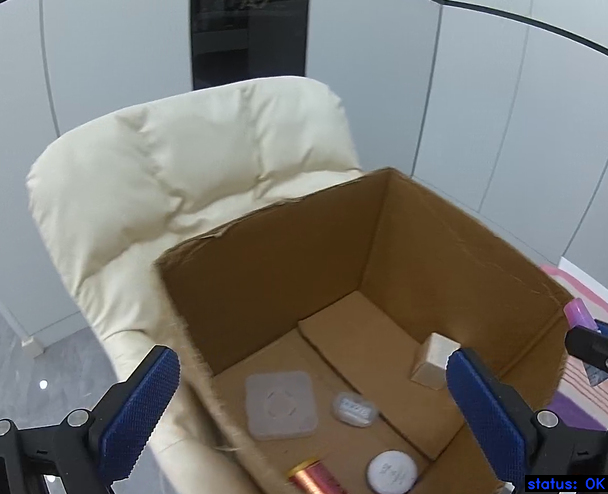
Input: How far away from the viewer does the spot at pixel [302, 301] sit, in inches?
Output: Looks like 16.2 in.
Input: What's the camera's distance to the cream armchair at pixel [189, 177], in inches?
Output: Roughly 16.1 in.
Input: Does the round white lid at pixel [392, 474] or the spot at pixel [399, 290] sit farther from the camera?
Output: the spot at pixel [399, 290]
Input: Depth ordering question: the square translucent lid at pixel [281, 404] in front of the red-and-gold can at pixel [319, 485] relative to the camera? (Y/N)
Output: N
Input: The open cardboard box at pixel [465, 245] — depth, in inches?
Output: Maybe 12.8 in.
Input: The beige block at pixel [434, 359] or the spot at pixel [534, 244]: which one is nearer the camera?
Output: The beige block at pixel [434, 359], I think.
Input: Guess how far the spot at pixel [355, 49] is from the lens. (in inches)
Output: Around 38.0 in.
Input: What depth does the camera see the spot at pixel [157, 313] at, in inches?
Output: Estimated at 13.6 in.
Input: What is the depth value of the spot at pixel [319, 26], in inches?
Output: It's about 33.0 in away.
